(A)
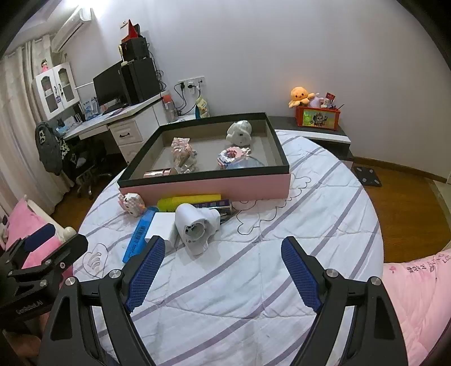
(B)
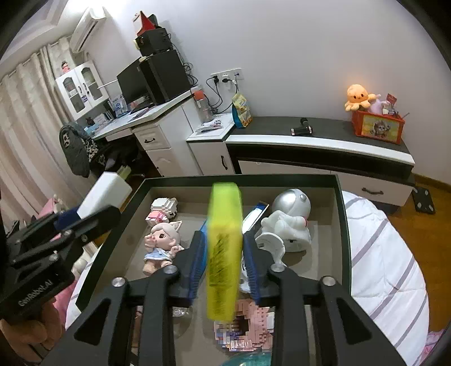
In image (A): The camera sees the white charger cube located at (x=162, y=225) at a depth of 22.7 cm.
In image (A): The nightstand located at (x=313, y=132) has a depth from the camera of 102.6 cm.
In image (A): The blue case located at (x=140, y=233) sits 22.7 cm from the camera.
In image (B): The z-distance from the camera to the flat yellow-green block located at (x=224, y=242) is 9.8 cm.
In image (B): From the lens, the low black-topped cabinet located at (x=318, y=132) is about 83.5 cm away.
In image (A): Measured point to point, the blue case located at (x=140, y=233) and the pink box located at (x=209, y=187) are 12.3 cm apart.
